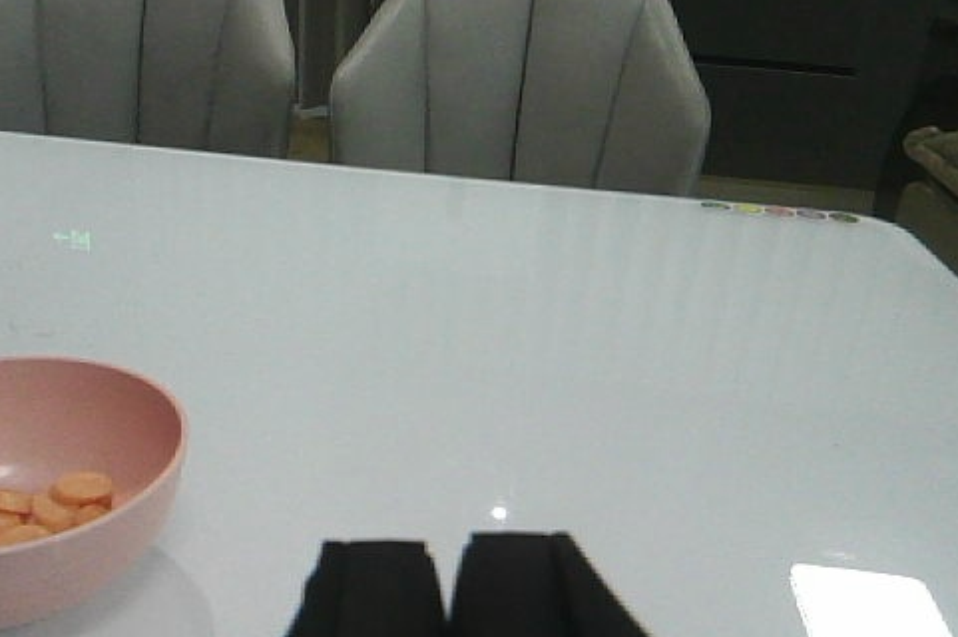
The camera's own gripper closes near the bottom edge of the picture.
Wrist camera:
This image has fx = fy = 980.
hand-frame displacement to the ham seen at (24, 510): Left by 6.4 inches, then down by 5.1 inches, then forward by 9.6 inches.
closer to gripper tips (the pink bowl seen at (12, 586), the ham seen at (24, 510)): The pink bowl.
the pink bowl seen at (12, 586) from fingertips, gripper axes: Left by 5.3 inches, then down by 4.3 inches, then forward by 6.5 inches.
